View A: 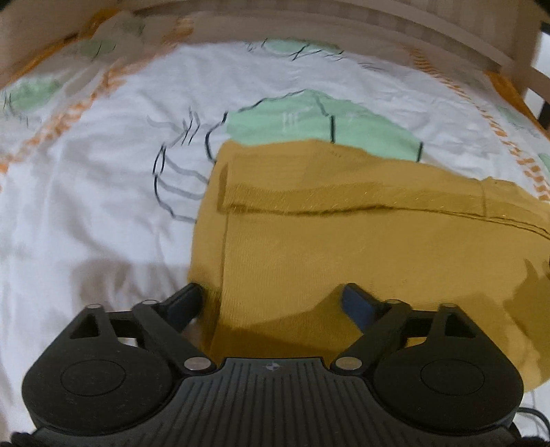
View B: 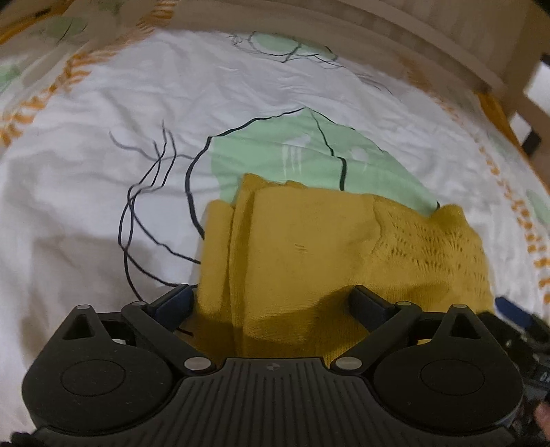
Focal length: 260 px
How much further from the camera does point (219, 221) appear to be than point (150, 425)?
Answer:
By about 13.0 cm.
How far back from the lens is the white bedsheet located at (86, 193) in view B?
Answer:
Maybe 15.8 cm.
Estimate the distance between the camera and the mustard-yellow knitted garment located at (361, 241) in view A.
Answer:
Its depth is about 16.0 cm.
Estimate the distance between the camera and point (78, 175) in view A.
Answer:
The depth is 18.7 cm.
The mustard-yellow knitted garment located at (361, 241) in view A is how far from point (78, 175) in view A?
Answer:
About 24.9 cm.
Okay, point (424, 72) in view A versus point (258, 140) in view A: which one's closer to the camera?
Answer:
Point (258, 140) in view A is closer to the camera.
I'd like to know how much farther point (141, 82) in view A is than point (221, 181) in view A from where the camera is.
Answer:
Around 18.7 cm deeper.
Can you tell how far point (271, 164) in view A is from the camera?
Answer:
Depth: 18.9 cm.
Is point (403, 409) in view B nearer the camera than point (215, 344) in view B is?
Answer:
yep
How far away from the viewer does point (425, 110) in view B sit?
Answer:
The camera is 42.7 cm from point (425, 110) in view B.
